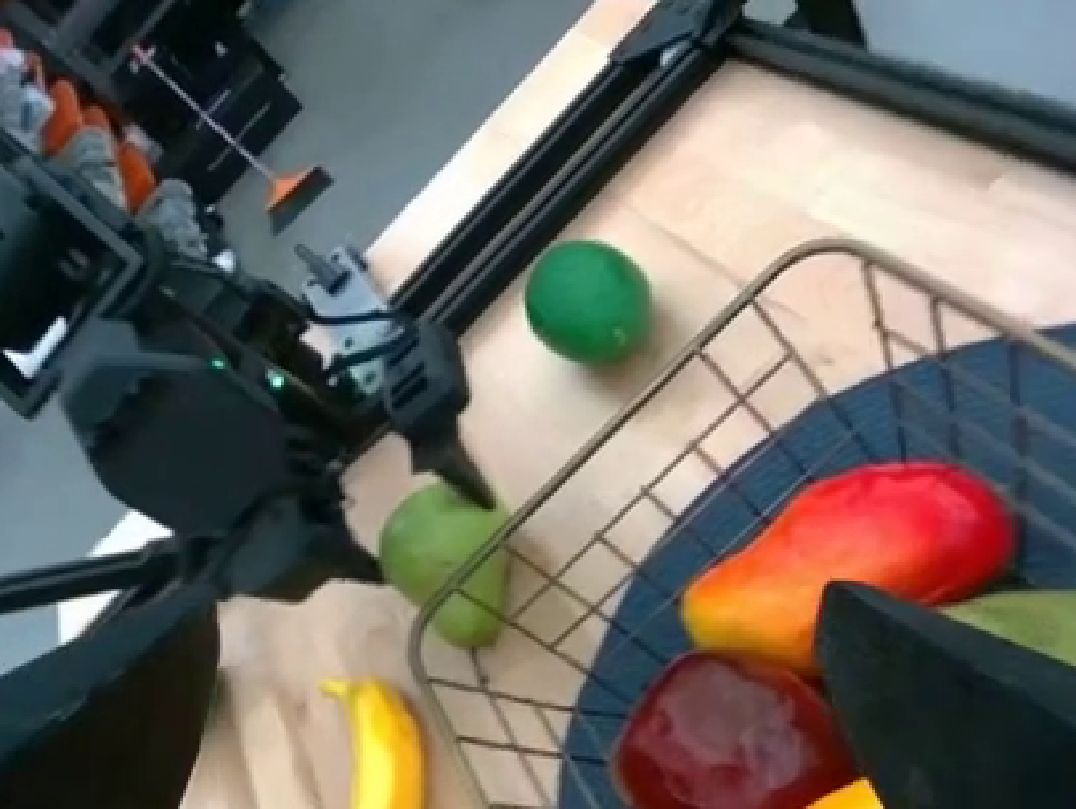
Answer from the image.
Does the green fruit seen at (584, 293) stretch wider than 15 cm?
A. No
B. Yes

A

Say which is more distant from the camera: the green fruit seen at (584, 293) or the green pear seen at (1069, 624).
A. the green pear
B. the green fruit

B

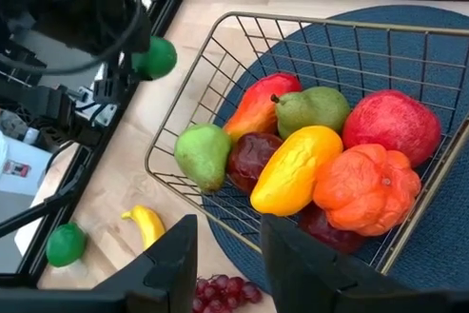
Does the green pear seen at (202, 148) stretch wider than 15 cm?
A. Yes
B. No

B

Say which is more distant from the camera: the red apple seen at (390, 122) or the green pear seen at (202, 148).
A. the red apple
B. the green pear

B

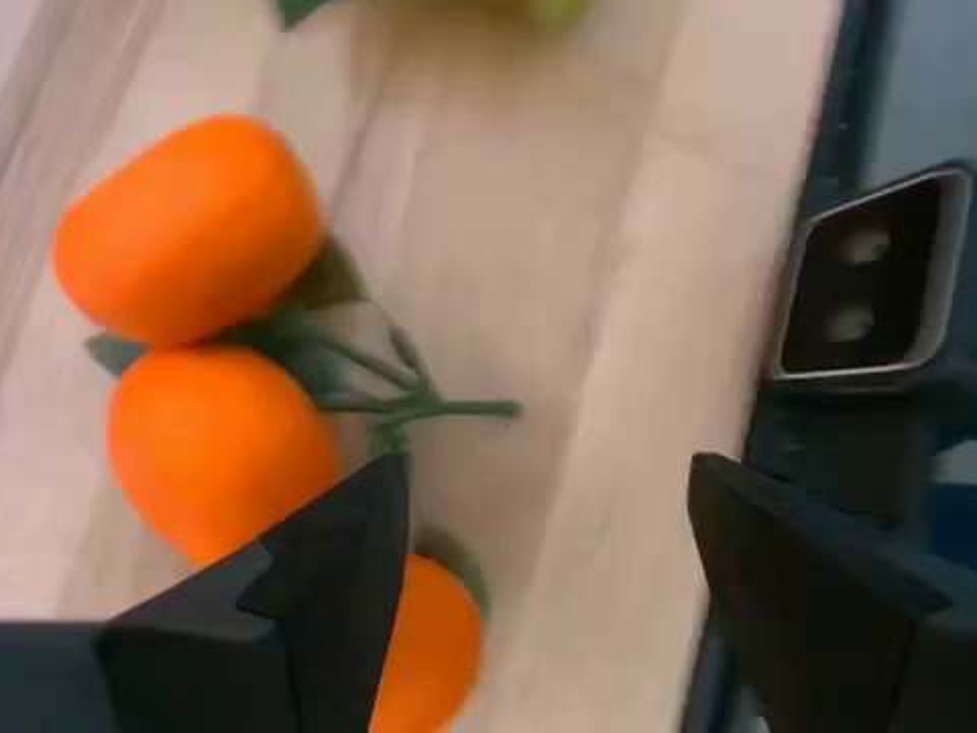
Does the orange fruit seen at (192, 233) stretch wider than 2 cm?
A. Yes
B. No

A

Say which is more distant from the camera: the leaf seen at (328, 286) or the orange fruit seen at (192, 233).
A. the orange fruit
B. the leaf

B

